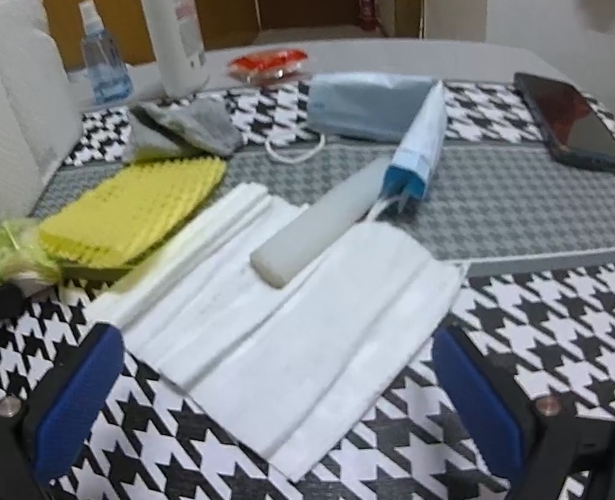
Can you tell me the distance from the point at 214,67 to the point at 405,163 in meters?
0.327

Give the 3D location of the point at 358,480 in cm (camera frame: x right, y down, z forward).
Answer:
(1.9, 7.8, 10.8)

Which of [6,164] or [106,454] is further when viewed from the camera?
[6,164]

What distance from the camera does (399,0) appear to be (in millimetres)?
2173

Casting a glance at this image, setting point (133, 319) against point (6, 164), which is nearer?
point (133, 319)

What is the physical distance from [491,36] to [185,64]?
46.06 inches

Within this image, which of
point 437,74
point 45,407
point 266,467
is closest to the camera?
point 45,407

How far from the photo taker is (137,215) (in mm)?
184

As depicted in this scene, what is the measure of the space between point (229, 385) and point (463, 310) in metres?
0.102

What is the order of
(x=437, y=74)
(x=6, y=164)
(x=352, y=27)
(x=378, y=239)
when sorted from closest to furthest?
(x=378, y=239) < (x=6, y=164) < (x=437, y=74) < (x=352, y=27)

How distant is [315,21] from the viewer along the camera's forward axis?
3243 mm

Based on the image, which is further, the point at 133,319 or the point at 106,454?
the point at 133,319

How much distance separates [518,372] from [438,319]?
0.043 m

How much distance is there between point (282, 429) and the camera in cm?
11.8

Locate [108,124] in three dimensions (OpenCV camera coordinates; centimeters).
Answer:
(-20.0, -12.4, 31.9)

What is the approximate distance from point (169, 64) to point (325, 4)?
3595 millimetres

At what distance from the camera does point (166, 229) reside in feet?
0.597

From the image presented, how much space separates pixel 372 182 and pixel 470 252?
6.6 cm

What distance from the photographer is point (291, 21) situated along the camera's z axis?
3246mm

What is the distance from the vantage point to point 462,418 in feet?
0.294

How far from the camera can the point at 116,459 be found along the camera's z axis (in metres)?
0.112

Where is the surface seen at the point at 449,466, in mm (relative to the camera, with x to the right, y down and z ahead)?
(50, 76, 107)

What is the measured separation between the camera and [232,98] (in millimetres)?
322
